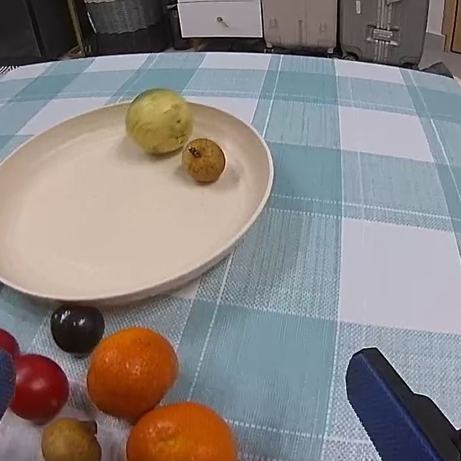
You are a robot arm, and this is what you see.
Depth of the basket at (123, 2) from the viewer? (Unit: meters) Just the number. 1.539
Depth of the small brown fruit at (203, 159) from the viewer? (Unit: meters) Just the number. 0.255
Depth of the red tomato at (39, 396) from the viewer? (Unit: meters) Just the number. 0.155
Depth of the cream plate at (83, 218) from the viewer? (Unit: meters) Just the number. 0.261
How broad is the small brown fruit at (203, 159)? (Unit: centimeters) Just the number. 3.0
